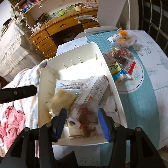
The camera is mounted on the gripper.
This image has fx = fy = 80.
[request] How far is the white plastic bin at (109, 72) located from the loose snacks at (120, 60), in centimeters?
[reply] 13.2
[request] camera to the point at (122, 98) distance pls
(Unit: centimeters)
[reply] 24.3
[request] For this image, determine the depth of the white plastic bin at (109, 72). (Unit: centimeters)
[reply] 20.3
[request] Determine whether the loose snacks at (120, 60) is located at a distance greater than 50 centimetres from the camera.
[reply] no
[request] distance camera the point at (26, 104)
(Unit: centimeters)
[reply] 52.8
